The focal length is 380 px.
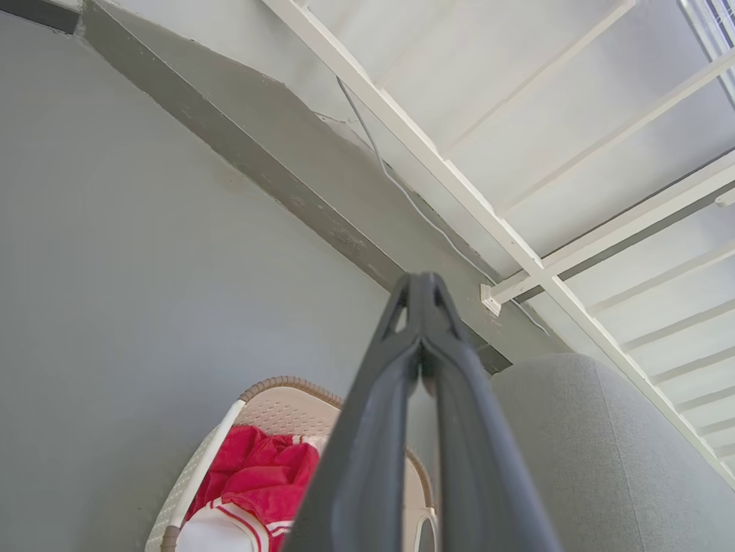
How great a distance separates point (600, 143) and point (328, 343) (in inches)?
25.05

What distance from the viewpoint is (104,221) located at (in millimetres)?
517

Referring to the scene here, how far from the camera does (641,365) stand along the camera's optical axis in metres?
1.049

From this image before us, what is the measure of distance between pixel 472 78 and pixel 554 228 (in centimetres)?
47.3

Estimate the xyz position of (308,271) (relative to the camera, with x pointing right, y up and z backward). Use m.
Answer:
(-0.110, 0.009, -0.717)

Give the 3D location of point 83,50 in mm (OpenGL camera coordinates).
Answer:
(-462, 366, -617)

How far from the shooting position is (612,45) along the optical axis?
0.720 metres

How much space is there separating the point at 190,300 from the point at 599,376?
2.121 feet

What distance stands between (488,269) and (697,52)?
689 millimetres

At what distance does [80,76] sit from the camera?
59.3 centimetres

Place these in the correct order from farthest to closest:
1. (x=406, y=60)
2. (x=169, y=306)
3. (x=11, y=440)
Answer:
(x=406, y=60)
(x=169, y=306)
(x=11, y=440)

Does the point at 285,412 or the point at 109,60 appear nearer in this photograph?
the point at 285,412

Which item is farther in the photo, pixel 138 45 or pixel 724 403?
pixel 724 403

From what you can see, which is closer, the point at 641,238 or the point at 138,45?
the point at 138,45

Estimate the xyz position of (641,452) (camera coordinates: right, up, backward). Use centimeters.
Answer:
(39.2, -25.5, -50.0)

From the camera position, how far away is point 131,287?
0.503 meters

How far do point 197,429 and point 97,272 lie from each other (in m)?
0.228

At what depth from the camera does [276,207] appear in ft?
2.432

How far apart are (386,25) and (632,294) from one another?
2.810 feet

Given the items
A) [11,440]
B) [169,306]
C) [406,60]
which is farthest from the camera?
[406,60]

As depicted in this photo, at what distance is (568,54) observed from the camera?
1.904 feet

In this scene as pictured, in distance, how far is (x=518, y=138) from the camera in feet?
2.920

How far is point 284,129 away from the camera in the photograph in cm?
75.2
